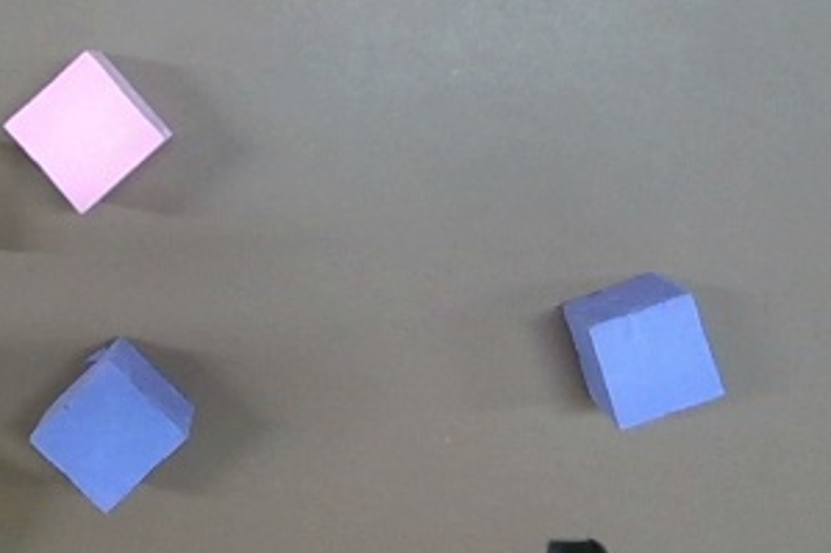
(1) To slide the light blue block at [640, 334] toward the centre of the photo, which side of it should you push on, right or left?
Solution: right
(2) Swinging the camera to the right, is the light blue block at [640, 334] lost from view later or earlier than the middle of the current shot?
Solution: later
